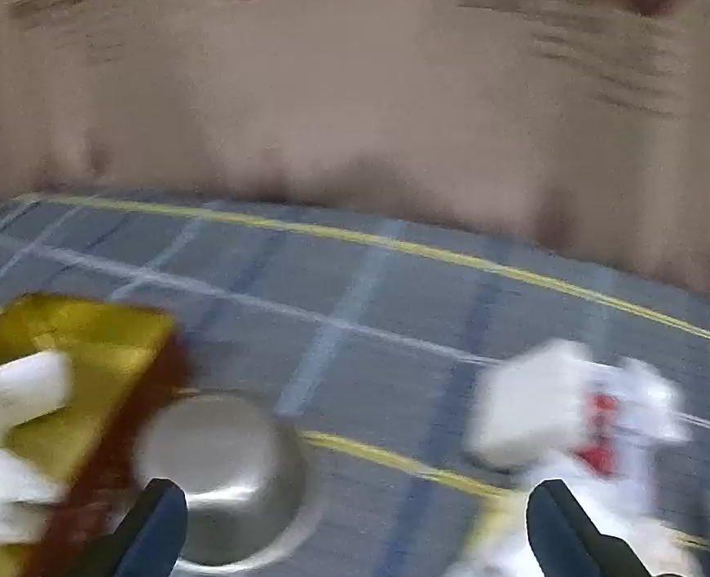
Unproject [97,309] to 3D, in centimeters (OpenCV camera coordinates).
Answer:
(-21.0, 1.2, 37.2)

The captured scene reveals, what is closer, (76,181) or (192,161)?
(192,161)

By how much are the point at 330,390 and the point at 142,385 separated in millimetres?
131

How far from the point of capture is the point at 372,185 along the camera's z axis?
1.623 ft

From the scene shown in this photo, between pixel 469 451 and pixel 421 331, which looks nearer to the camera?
pixel 469 451

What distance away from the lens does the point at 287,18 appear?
1.382 ft

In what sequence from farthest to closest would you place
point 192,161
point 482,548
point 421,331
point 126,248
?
1. point 192,161
2. point 126,248
3. point 421,331
4. point 482,548

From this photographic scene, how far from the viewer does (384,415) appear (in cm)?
33.1

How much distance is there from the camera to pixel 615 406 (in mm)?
294

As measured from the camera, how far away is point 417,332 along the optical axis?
39.7 cm

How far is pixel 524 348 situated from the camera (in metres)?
0.38

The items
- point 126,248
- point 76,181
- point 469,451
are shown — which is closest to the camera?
point 469,451

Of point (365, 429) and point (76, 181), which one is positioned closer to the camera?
point (365, 429)

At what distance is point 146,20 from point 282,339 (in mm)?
371

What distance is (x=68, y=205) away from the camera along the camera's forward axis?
1.980ft

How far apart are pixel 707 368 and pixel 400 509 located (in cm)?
30.4

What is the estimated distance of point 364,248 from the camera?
0.48 metres

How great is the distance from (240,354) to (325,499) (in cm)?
14.4

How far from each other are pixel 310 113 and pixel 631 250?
33.6 cm

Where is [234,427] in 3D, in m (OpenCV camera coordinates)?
(-0.069, 0.078, 0.272)

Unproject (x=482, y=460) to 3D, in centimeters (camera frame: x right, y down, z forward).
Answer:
(8.0, 10.6, 29.4)

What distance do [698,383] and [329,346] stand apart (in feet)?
1.03

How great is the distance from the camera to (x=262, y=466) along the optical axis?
25.5 cm
